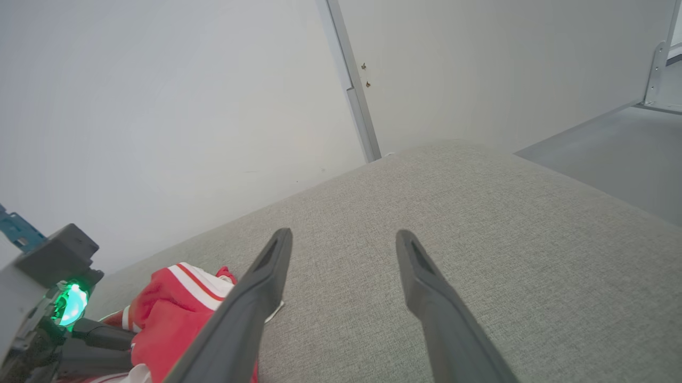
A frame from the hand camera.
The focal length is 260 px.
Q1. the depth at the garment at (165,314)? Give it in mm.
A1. 199 mm

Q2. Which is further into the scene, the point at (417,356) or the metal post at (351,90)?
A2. the metal post at (351,90)

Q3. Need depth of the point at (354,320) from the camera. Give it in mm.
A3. 203 mm

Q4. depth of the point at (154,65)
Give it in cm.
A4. 44.8 cm

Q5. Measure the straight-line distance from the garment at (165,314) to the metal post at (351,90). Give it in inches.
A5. 20.5 in

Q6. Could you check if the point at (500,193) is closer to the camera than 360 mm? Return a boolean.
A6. true

